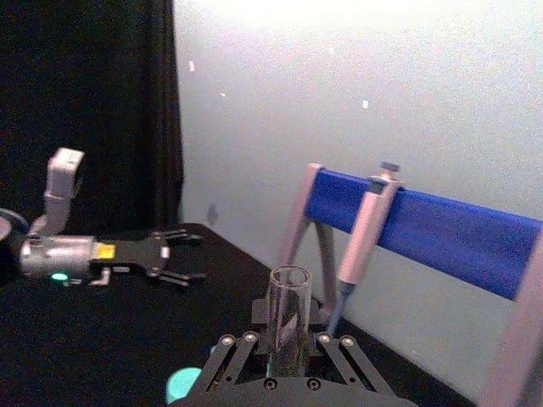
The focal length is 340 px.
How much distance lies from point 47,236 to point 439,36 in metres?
0.549

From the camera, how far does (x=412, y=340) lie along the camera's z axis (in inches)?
19.37

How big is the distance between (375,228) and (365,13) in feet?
1.115

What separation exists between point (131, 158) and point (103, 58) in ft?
0.948

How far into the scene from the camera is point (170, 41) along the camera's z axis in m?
1.005

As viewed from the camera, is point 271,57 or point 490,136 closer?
point 490,136

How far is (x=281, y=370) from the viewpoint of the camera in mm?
137

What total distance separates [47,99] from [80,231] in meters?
0.375

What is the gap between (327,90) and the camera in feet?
1.868

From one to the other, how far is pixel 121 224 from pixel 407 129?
0.899m

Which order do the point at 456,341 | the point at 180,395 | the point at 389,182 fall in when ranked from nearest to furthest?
the point at 180,395
the point at 389,182
the point at 456,341

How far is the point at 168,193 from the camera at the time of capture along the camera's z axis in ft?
3.579

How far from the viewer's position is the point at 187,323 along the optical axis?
0.540 metres

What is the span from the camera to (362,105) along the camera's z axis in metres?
0.517

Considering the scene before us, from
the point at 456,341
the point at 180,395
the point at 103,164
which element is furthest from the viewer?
the point at 103,164

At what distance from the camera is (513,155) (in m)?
0.367

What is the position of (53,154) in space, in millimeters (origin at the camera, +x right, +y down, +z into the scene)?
(-583, -133, 896)

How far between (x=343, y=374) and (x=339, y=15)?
553 millimetres

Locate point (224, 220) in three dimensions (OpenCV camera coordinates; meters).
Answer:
(-0.123, 0.044, 0.916)

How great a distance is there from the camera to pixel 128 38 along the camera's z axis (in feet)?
3.105

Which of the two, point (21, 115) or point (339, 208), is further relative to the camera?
point (21, 115)

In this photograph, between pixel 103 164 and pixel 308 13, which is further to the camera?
pixel 103 164

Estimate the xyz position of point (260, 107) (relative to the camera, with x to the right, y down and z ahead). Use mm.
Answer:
(-18, -209, 724)
